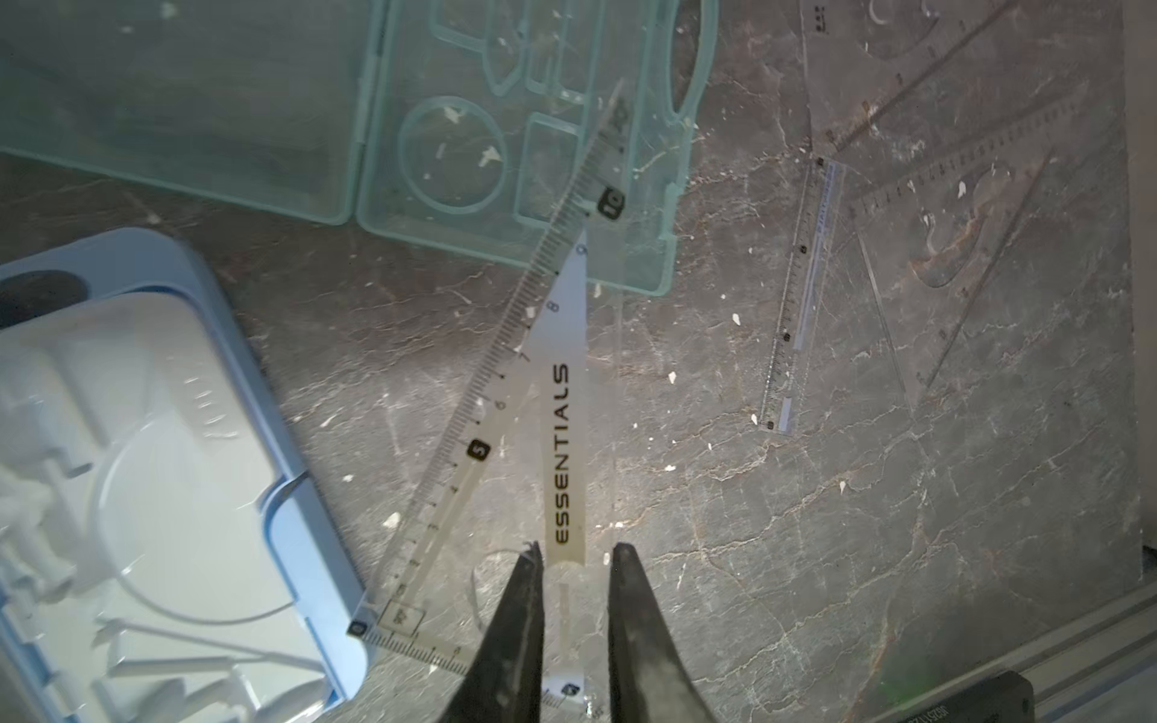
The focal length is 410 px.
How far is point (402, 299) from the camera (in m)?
0.19
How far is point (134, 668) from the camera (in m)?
0.16
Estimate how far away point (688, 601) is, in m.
0.23
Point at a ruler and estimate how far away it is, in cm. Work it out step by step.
Location: (817, 217)
Edge pixels: (772, 431), (827, 160)
Span in pixels = √((827 − 772)² + (431 − 160)²) = 277 px
True span ≈ 15.8 cm
Distance = focal length × true span ÷ span in pixels = 410 × 15.8 ÷ 277 = 23.4 cm
